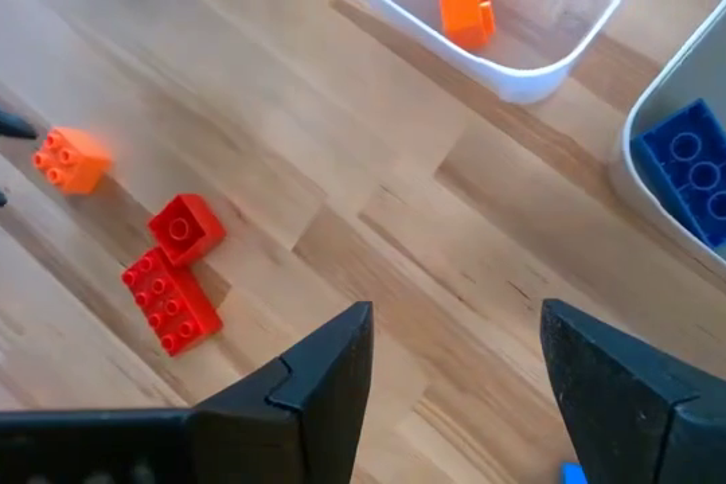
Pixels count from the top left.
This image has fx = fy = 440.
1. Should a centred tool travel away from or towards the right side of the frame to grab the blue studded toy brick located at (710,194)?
Towards
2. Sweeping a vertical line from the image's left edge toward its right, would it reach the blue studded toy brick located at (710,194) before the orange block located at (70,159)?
No
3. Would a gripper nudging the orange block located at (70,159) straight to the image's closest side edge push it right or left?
Left
